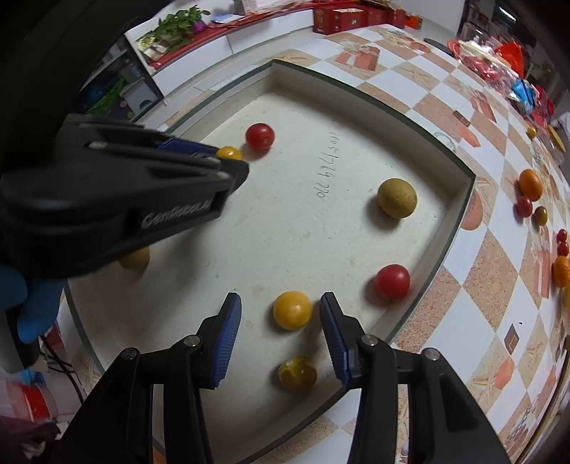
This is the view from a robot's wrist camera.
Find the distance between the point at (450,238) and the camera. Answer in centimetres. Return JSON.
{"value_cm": 10.0}
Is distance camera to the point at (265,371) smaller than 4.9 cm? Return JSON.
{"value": false}
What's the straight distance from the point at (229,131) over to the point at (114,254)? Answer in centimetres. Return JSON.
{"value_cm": 16.8}
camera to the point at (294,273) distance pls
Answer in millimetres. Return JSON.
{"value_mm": 134}
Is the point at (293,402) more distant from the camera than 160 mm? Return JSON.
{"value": false}
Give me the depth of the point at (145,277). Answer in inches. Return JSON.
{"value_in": 5.7}
